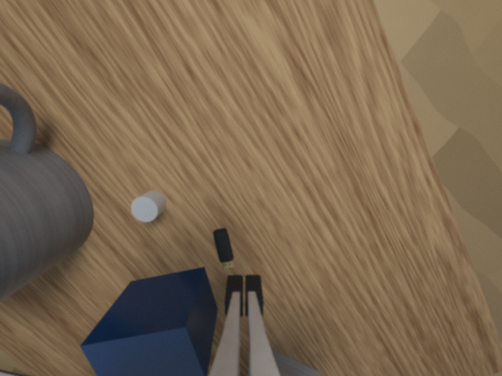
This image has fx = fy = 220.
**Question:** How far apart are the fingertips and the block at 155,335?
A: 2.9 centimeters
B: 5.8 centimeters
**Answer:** B

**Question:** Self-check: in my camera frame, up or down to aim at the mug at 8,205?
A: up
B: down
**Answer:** A

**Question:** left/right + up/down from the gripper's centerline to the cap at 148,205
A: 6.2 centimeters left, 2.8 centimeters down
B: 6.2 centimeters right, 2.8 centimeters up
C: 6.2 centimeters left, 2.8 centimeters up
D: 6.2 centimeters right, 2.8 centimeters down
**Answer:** C

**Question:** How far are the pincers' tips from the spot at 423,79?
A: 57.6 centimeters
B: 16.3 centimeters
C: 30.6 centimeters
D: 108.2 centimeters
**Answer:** B

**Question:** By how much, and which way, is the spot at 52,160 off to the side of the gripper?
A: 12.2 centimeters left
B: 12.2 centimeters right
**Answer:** A

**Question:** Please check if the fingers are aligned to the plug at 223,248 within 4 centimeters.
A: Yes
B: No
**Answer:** A

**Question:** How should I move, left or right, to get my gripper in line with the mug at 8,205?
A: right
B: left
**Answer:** B

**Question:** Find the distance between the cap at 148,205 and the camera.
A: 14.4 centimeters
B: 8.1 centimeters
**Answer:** A

